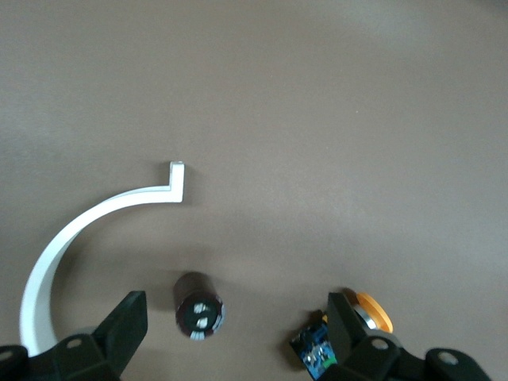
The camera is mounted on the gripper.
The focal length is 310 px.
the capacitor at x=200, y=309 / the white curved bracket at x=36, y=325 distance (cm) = 9.8
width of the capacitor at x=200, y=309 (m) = 0.027
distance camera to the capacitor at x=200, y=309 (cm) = 18.6
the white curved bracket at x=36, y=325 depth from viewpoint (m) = 0.182
